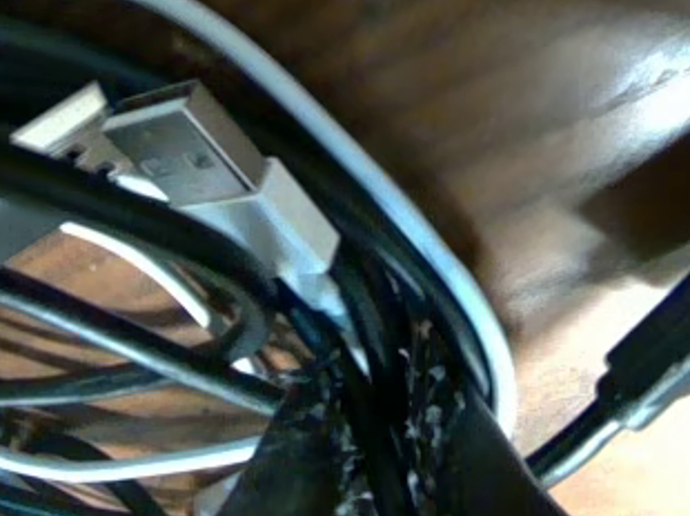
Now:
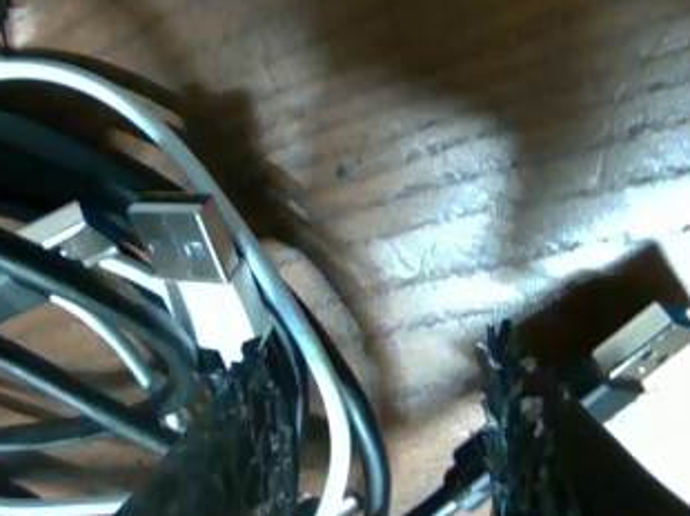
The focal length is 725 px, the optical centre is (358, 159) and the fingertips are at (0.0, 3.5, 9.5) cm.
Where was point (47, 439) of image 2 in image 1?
[101, 389]
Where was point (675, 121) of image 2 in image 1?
out of view
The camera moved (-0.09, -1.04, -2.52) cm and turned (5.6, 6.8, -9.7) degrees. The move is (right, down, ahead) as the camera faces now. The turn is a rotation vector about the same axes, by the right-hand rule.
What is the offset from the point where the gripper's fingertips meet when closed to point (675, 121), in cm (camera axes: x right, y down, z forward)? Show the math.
Match in image 1: out of view, so can't triangulate
Estimated depth ≈ 9.3 cm
Right of the camera = (x − centre x) × depth ÷ focal length = (675 − 358) × 9.3 ÷ 725 = 4.1 cm
Down from the camera = (y − centre y) × depth ÷ focal length = (121 − 159) × 9.3 ÷ 725 = -0.5 cm
Offset = (right, down, depth) − fingertips = (4.1, -0.5, 9.3) − (0.0, 3.5, 9.5) = (4.1, -4.0, -0.2) cm
Is that point where the fingertips would close? no
